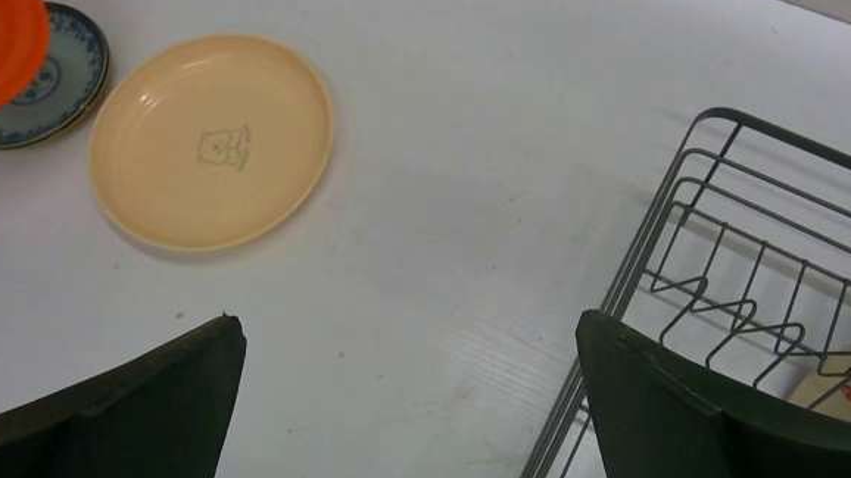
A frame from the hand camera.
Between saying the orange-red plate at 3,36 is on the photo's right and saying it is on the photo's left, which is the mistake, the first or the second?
The first
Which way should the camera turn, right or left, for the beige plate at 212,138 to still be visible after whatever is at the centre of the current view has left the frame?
Left
